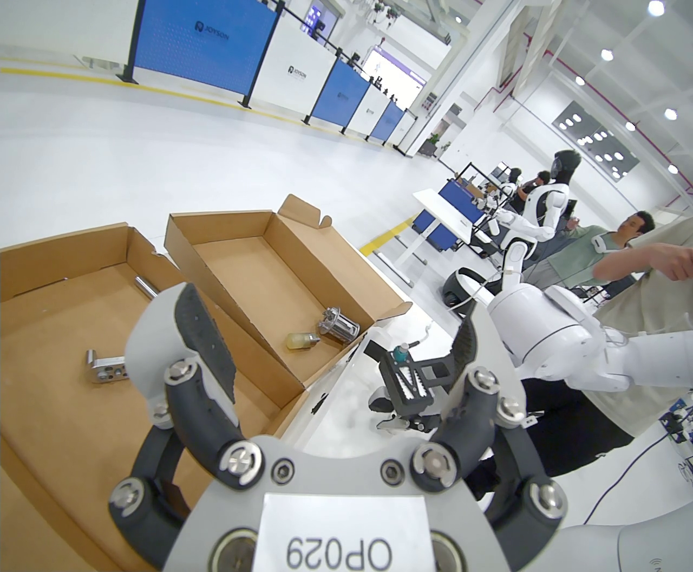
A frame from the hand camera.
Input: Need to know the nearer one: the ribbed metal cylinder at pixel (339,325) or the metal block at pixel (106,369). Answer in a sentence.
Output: In this photo, of the ribbed metal cylinder at pixel (339,325) and the metal block at pixel (106,369), the one closer to the camera is the metal block.
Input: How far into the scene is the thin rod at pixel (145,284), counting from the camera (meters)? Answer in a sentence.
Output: The depth at the thin rod at pixel (145,284) is 0.338m.
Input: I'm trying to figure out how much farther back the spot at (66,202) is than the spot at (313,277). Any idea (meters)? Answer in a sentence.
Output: Compared with the spot at (313,277), the spot at (66,202) is farther from the lens by 0.538m.
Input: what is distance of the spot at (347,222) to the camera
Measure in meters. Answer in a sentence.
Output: From the lens, the spot at (347,222) is about 2.551m away.
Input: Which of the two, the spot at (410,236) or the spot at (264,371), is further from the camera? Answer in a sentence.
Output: Given the spot at (410,236) and the spot at (264,371), the farther one from the lens is the spot at (410,236).
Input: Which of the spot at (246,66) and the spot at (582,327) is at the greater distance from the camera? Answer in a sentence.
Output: Checking the spot at (246,66) against the spot at (582,327), the farther from the camera turns out to be the spot at (246,66).
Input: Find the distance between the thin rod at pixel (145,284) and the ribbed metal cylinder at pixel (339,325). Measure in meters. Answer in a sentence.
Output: Between the thin rod at pixel (145,284) and the ribbed metal cylinder at pixel (339,325), the distance is 0.293m.
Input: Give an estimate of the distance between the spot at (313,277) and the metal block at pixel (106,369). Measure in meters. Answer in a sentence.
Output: The metal block at pixel (106,369) lies at a distance from the spot at (313,277) of about 0.349m.
